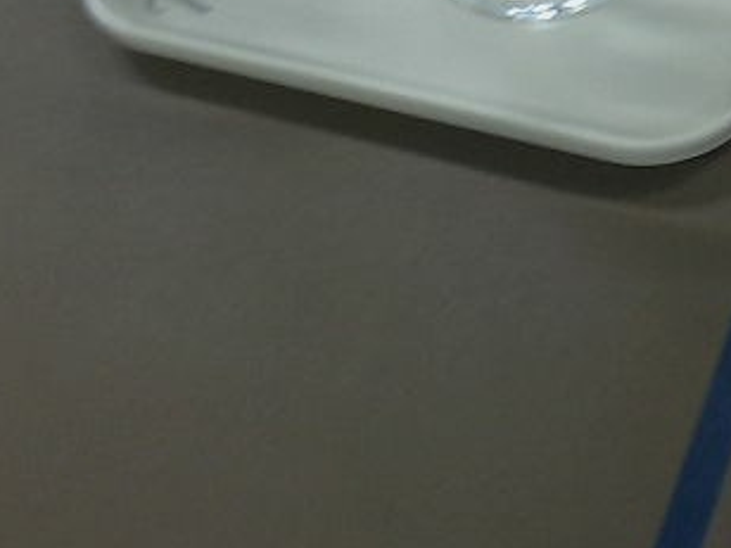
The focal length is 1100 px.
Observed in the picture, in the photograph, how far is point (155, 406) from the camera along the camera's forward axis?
30.1 cm

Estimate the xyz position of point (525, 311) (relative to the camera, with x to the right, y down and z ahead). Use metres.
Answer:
(0.042, 0.010, 0.286)

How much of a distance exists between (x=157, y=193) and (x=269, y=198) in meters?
0.036

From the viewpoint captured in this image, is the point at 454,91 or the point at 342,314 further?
the point at 454,91

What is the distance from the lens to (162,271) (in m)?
0.324

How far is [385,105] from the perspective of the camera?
33.2cm

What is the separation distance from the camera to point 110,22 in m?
0.375

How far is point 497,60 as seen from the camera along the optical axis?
0.329 metres

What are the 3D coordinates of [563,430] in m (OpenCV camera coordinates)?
(0.048, 0.038, 0.265)

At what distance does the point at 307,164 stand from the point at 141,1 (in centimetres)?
9.6

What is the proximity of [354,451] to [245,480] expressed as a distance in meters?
0.028

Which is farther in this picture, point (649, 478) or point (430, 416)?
point (430, 416)

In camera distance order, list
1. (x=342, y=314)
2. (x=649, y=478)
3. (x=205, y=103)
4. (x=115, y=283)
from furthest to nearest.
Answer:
(x=205, y=103), (x=115, y=283), (x=342, y=314), (x=649, y=478)

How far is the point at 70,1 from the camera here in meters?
0.401

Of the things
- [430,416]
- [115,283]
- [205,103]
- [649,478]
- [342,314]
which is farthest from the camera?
[205,103]

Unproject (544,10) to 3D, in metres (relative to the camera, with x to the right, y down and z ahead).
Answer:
(0.055, -0.081, 0.337)

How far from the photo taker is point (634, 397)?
0.266 meters

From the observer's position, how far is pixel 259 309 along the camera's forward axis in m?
0.308

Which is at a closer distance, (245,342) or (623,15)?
(245,342)

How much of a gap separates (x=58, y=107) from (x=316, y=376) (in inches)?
5.64

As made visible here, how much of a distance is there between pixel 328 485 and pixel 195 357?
0.056 meters

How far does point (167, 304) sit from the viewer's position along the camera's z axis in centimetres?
31.8

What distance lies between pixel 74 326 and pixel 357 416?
0.091 meters
